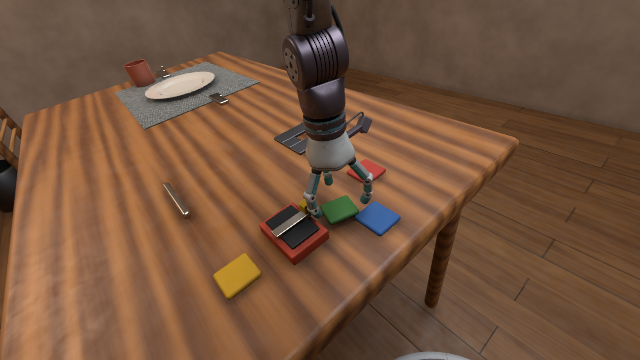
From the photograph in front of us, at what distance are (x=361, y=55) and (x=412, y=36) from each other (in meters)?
0.660

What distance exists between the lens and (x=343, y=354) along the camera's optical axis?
996mm

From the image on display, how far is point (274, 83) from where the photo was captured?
1066 mm

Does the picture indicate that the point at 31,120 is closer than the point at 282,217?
No

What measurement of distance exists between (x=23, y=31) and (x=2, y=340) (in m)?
2.813

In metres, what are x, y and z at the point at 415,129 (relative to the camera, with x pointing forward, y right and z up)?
(0.685, 0.232, 0.123)

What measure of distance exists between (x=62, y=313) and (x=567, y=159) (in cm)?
216.1

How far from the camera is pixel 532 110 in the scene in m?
2.029

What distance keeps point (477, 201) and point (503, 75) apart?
120.8cm

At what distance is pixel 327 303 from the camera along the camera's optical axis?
1.256ft

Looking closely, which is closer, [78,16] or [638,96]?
[638,96]

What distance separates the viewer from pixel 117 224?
0.568 m

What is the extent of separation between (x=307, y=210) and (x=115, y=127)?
2.842 feet

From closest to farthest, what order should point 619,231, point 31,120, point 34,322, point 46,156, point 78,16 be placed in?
1. point 34,322
2. point 46,156
3. point 31,120
4. point 619,231
5. point 78,16

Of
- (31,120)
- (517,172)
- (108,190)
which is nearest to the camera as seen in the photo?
(108,190)

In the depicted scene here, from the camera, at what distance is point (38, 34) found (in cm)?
217.8

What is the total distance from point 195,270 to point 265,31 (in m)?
3.463

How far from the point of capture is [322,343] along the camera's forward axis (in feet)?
1.189

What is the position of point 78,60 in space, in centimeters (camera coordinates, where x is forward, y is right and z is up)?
(238.4, -204.4, 101.1)

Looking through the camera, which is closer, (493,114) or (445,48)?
(493,114)

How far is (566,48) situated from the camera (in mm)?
1737

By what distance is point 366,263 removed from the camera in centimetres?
42.1

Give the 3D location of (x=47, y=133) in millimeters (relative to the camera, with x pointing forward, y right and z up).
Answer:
(996, -963, 164)
